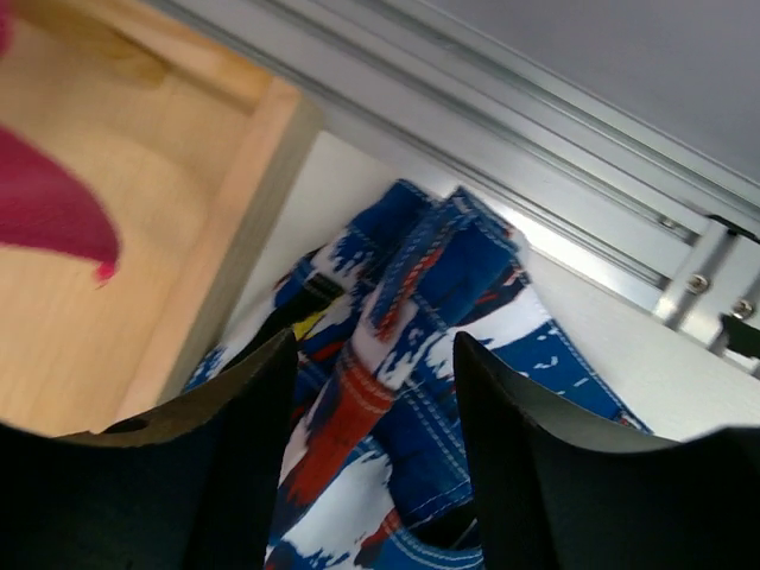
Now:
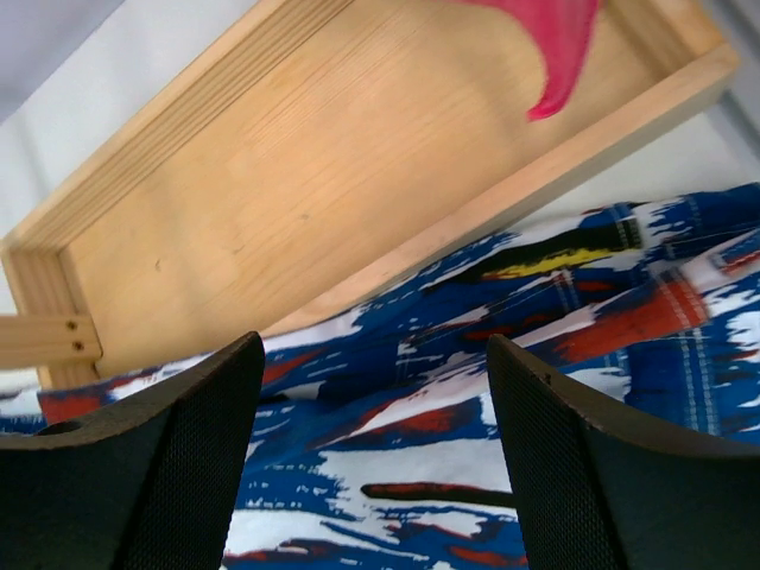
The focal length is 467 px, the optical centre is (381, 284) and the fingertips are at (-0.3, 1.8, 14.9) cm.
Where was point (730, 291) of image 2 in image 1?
[394, 360]
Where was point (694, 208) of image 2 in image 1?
[361, 235]
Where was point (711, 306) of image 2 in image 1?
[388, 383]
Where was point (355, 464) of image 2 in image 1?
out of view
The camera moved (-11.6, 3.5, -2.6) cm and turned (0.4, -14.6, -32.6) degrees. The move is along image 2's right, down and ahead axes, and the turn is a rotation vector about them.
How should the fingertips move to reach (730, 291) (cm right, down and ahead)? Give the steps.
Match in image 1: (394, 360)
Lens distortion: small
Without the rotation = (394, 360) rotated by (-0.4, 14.6, 32.6) degrees = (464, 394)
Shift in x = 464 - 730 = -266 px
Pixels from centre = 464 - 381 = 83 px
Depth = (focal length × move right - pixels from centre × move ahead) / shift = (467 × (-11.6) - 83 × (-2.6)) / (-266) = (-5417.2 - (-215.8)) / (-266) = -5201.4 / (-266) = 19.6 cm
Right of the camera ≈ 14.9 cm
Down from the camera ≈ 0.3 cm
Offset = (right, down, depth) - fingertips = (14.9, 0.3, 19.6) - (-0.3, 1.8, 14.9) = (15.2, -1.5, 4.7) cm
If I closed now, would that point be between the fingertips? no
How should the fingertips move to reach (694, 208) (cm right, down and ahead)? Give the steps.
Match in image 1: (361, 235)
Lens distortion: small
Without the rotation = (361, 235) rotated by (-0.4, 14.6, 32.6) degrees = (505, 267)
Shift in x = 505 - 694 = -189 px
Pixels from centre = 505 - 381 = 124 px
Depth = (focal length × move right - pixels from centre × move ahead) / shift = (467 × (-11.6) - 124 × (-2.6)) / (-189) = (-5417.2 - (-322.4)) / (-189) = -5094.8 / (-189) = 27.0 cm
Right of the camera ≈ 18.3 cm
Down from the camera ≈ -4.5 cm
Offset = (right, down, depth) - fingertips = (18.3, -4.5, 27.0) - (-0.3, 1.8, 14.9) = (18.6, -6.3, 12.1) cm
If I closed now, would that point be between the fingertips? no
